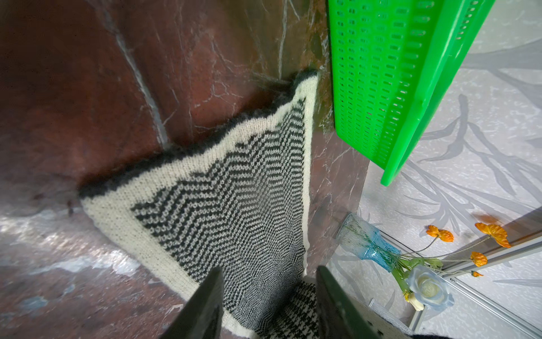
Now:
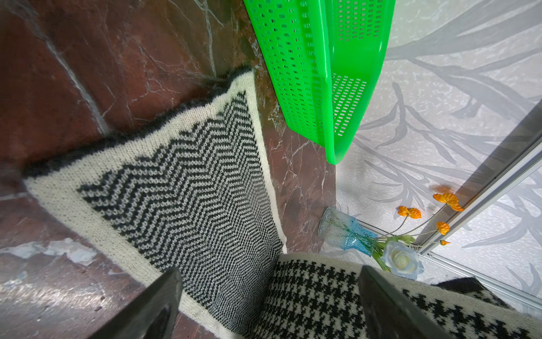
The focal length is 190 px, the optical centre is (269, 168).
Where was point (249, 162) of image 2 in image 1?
[293, 173]
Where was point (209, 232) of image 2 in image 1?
[244, 243]
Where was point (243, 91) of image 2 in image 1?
[303, 98]
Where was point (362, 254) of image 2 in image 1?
[380, 267]
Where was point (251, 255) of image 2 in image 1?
[276, 261]
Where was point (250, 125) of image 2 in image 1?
[302, 135]
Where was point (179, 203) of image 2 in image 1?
[223, 216]
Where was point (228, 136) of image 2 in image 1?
[279, 146]
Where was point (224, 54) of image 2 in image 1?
[293, 53]
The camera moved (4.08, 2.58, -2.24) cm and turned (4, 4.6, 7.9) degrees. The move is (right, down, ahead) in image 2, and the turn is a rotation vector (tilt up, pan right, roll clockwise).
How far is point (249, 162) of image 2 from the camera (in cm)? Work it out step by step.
Same point in image 1: (293, 173)
Lens distortion: small
Corrected for the turn = (293, 173) rotated by (-4, -4.6, -7.9) degrees = (279, 184)
Shift in x = 279 - 249 = 30 px
Pixels from centre = 279 - 269 = 10 px
Depth = (focal length × move right - pixels from centre × move ahead) / shift = (190 × 4.08 - 10 × (-2.24)) / 30 = (775.2 - (-22.4)) / 30 = 797.6 / 30 = 26.6 cm
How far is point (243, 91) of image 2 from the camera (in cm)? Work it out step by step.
Same point in image 1: (303, 98)
Lens distortion: small
Corrected for the turn = (303, 98) rotated by (-4, -4.6, -7.9) degrees = (278, 110)
Shift in x = 278 - 243 = 35 px
Pixels from centre = 278 - 269 = 9 px
Depth = (focal length × move right - pixels from centre × move ahead) / shift = (190 × 4.08 - 9 × (-2.24)) / 35 = (775.2 - (-20.16)) / 35 = 795.36 / 35 = 22.7 cm
